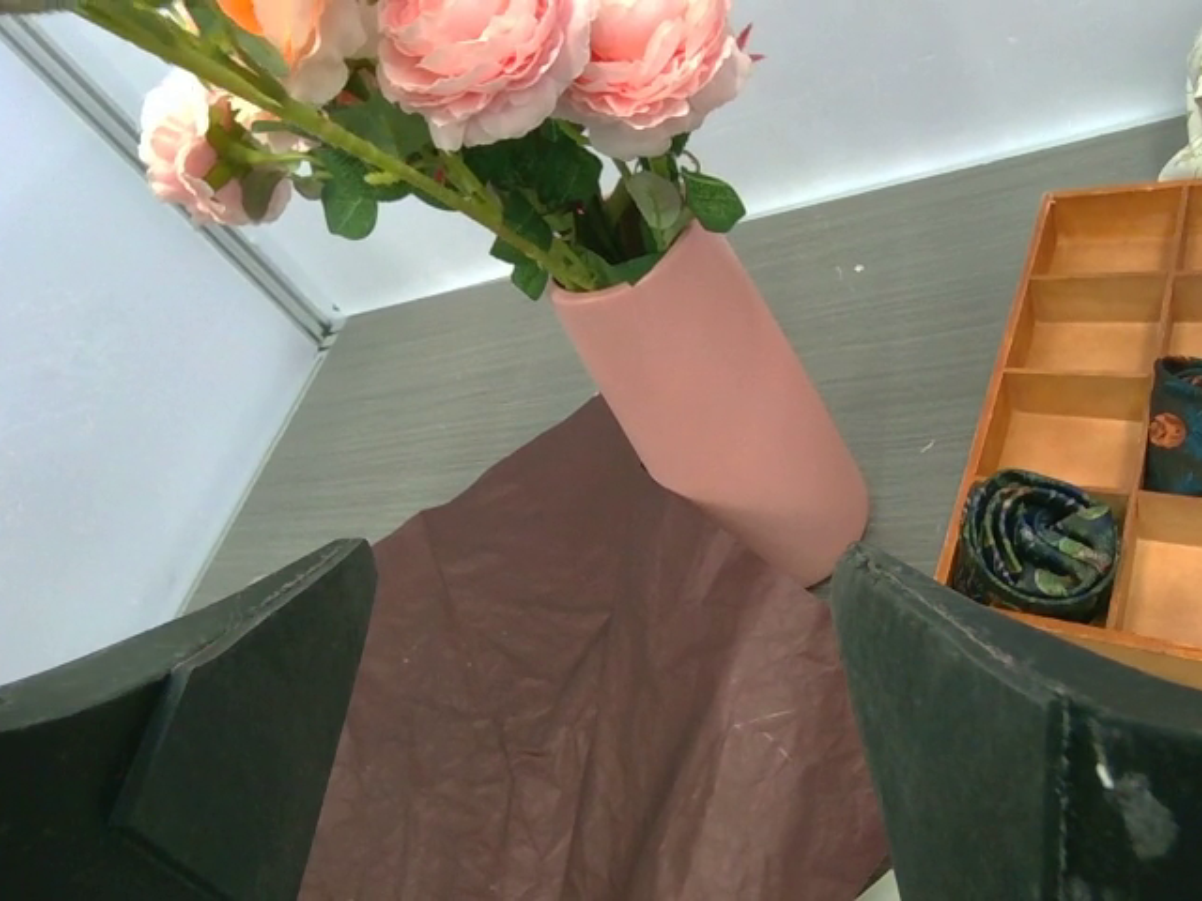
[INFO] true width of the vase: 10.5 cm
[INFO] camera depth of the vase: 41.3 cm
